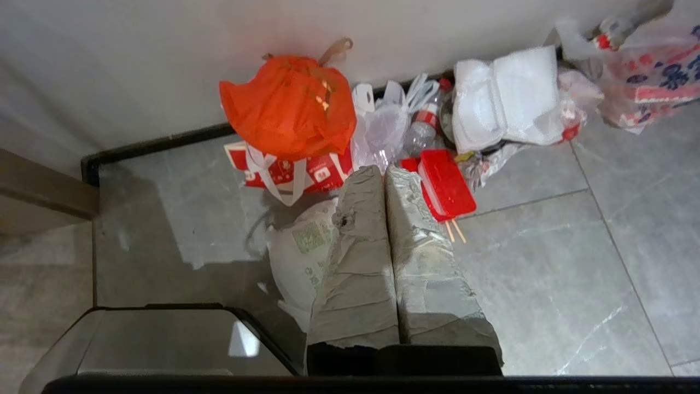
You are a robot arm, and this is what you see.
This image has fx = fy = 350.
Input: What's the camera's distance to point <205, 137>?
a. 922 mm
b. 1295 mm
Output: a
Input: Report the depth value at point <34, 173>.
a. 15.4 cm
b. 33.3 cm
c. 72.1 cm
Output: c
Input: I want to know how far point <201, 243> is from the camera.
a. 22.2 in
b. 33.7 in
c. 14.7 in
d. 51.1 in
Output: b
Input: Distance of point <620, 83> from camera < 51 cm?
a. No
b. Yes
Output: a
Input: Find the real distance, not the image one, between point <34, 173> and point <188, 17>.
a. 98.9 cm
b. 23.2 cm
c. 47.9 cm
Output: c
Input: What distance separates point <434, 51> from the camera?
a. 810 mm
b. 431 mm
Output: a
